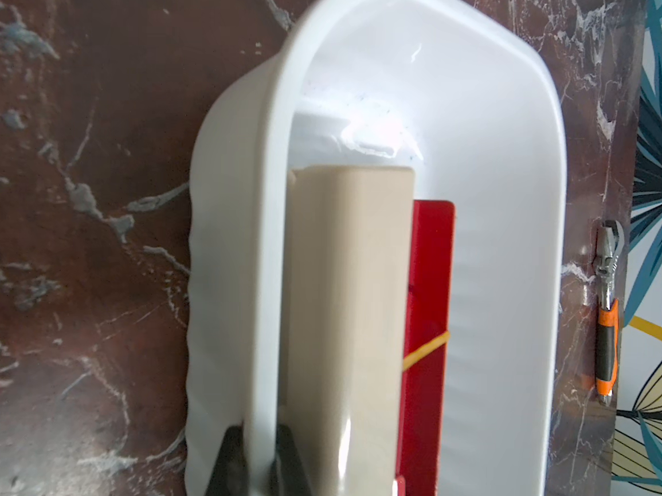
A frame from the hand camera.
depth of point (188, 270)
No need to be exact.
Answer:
It's about 5 in away.
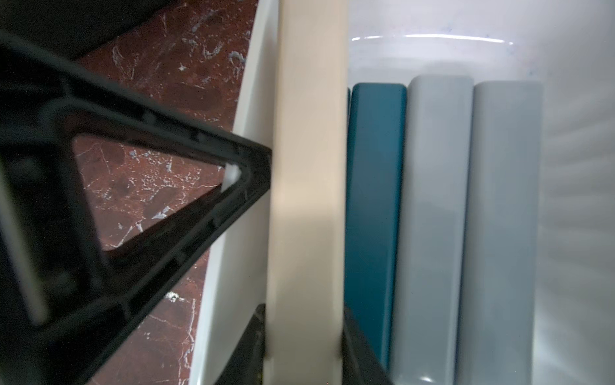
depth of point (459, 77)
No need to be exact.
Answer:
It's about 4 in away.
